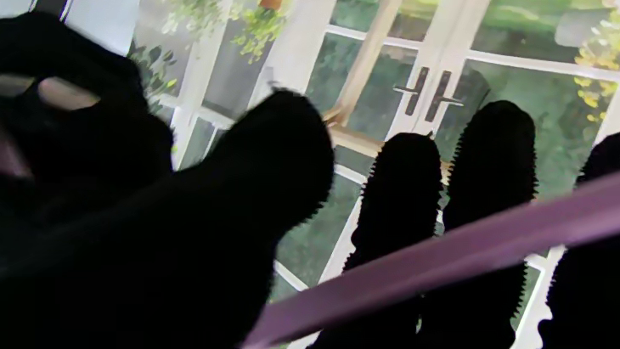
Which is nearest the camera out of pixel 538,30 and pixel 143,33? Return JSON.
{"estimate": "pixel 538,30"}
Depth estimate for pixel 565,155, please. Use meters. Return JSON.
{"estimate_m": 0.464}
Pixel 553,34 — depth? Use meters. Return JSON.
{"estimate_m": 0.503}
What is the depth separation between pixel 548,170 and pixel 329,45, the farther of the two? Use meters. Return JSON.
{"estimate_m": 0.334}
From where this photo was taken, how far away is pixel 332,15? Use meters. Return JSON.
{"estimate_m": 0.826}
